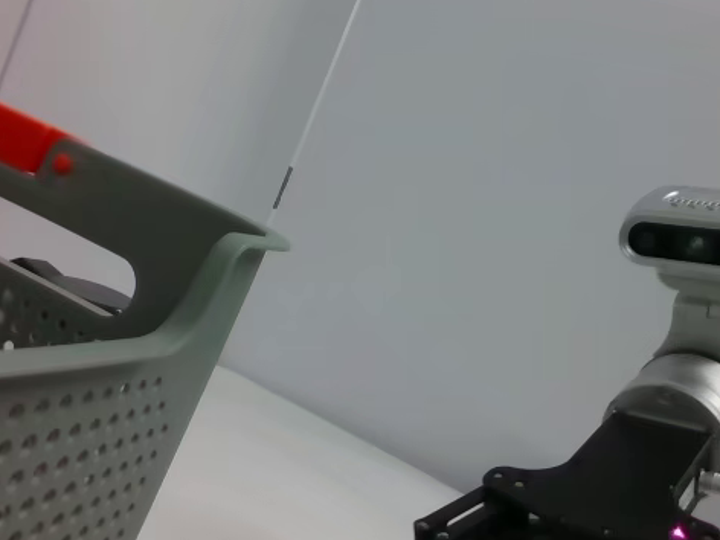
viewer distance to pixel 522,406 (centimetres) ... 84.2
pixel 467,157 camera range (centimetres) ... 85.1
range pixel 290,63 to pixel 467,157 (centimetres) ... 18.3
depth to pixel 290,63 (centimetres) ... 84.3
pixel 80,315 depth (centimetres) ... 39.3
